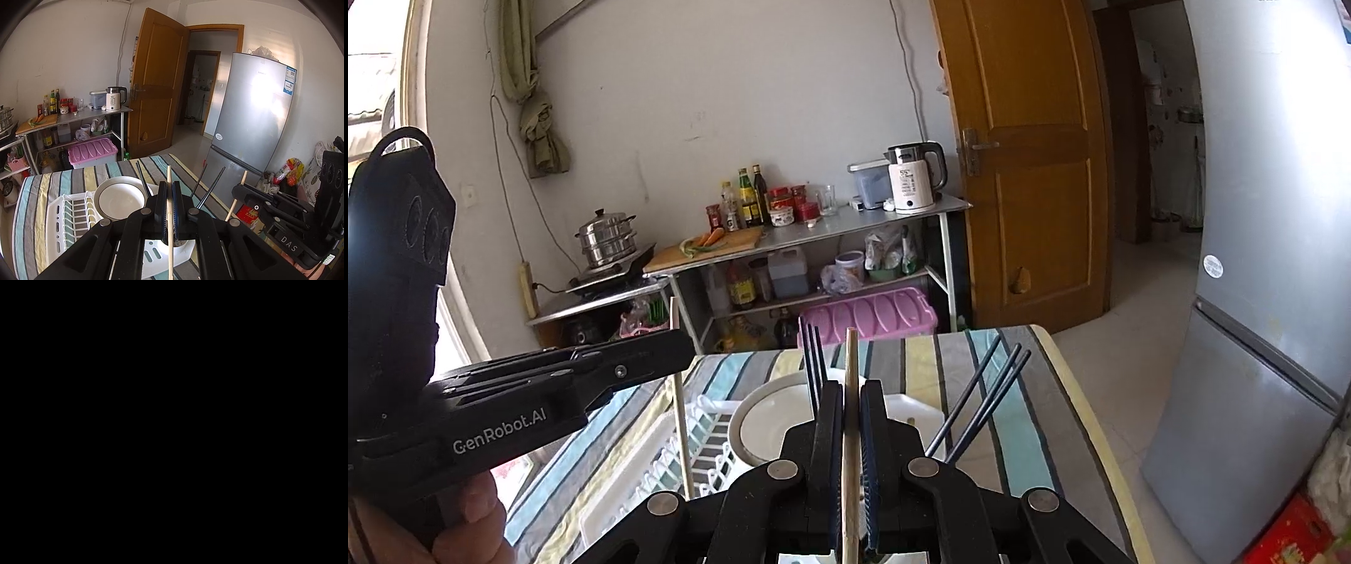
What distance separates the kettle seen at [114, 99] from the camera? 108.4 centimeters
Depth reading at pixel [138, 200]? 32.1 centimeters
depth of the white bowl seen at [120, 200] 31.9 centimeters
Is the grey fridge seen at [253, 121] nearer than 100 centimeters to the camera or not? Yes
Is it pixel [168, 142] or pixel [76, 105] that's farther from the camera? Pixel [168, 142]
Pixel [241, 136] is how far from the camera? 83.5 centimeters
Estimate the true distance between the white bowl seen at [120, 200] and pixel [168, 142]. 184.0 centimeters
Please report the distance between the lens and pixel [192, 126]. 352.2 centimeters
